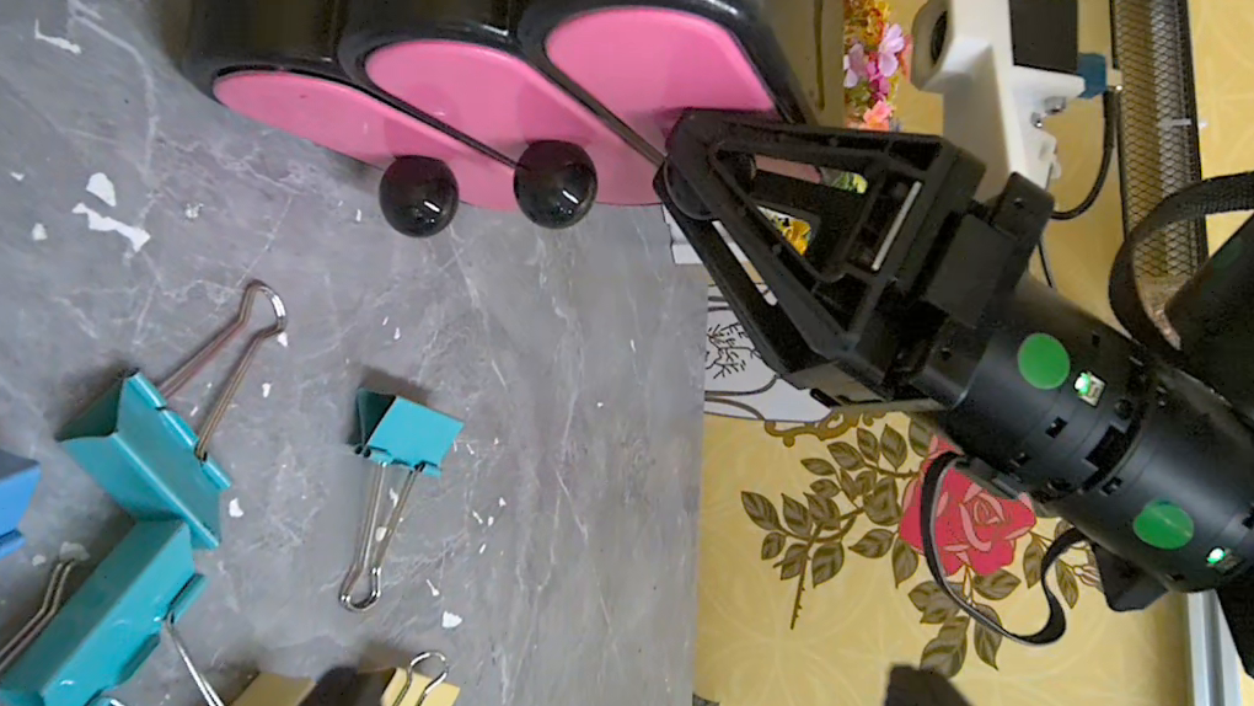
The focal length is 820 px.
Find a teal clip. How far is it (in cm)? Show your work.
Pixel: (101, 636)
Opposite edges: (72, 595), (145, 659)
Size in the image = √((145 − 72)² + (659 − 595)²) = 97 px
True size ≈ 2.7 cm
Distance from the camera = focal length × true size / size in the image = 820 × 2.7 / 97 = 22.8 cm
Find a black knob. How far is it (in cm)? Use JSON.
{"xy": [421, 186], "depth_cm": 31.1}
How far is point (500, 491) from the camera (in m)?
0.434
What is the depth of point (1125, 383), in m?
0.233
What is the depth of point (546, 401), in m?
0.482
